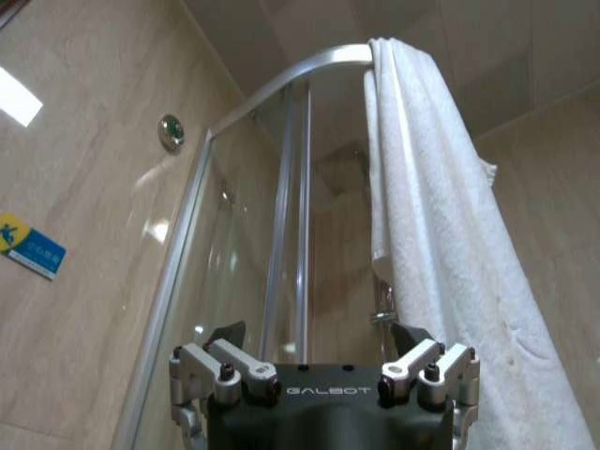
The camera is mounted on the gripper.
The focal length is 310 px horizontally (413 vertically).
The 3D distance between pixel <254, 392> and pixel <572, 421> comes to 0.45 meters.
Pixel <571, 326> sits 1.03 meters from the camera.
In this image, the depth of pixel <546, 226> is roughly 1.20 meters.
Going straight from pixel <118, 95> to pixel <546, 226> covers 1.56 meters.
